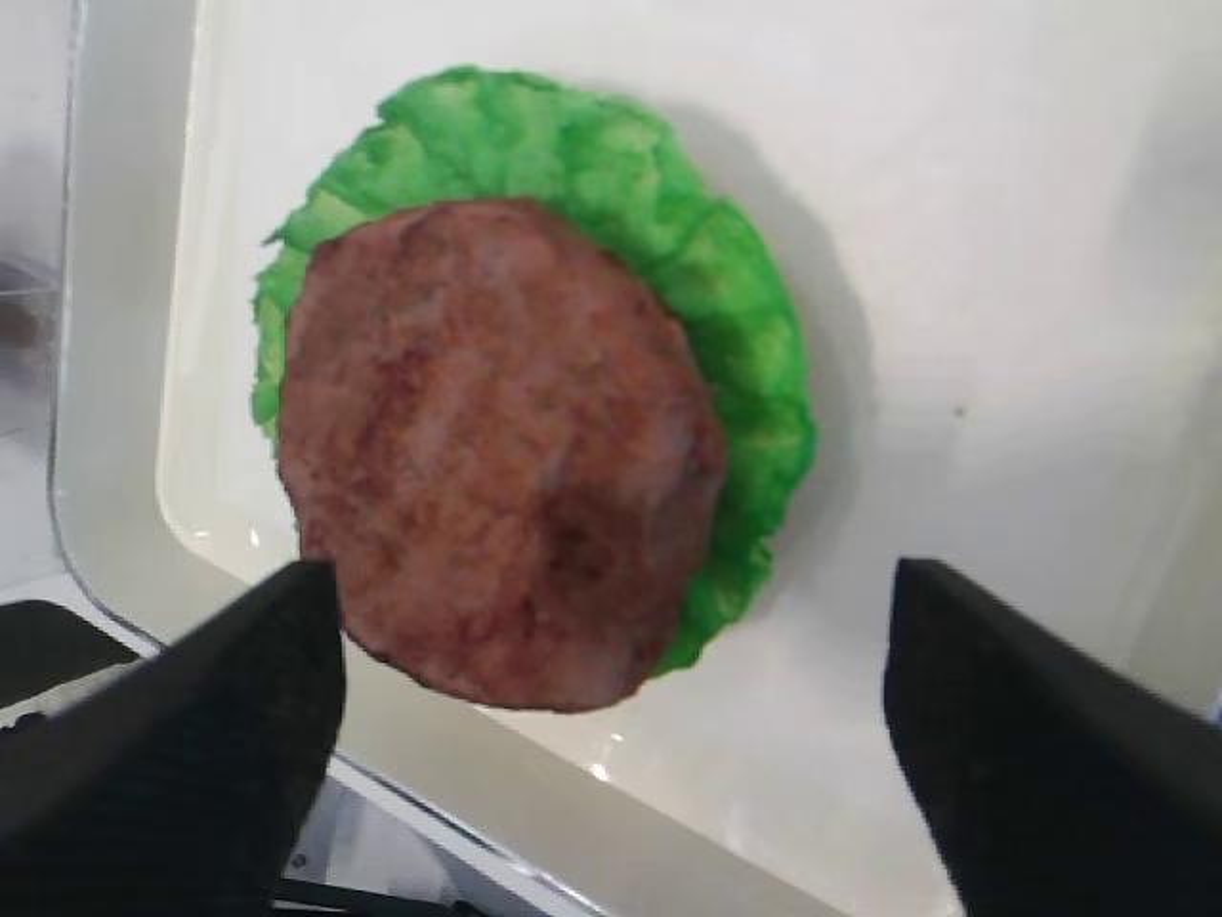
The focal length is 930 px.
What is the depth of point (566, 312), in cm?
14.6
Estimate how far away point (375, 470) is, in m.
0.16
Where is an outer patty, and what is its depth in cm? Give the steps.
Position in the image: (503, 447)
Edge pixels: (484, 702), (519, 201)
Size in the image = √((519 − 484)² + (702 − 201)²) = 502 px
Real size ≈ 8.6 cm
Distance = focal length × real size ÷ size in the image = 930 × 8.6 ÷ 502 = 15.9 cm
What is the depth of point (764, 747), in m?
0.20
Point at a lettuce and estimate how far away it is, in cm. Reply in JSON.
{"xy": [464, 132], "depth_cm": 17.4}
